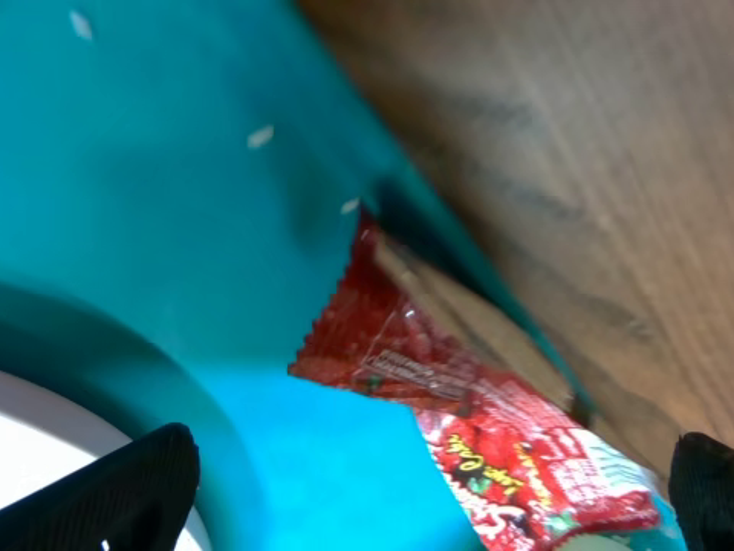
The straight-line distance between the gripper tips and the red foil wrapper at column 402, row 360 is 1.2 in.
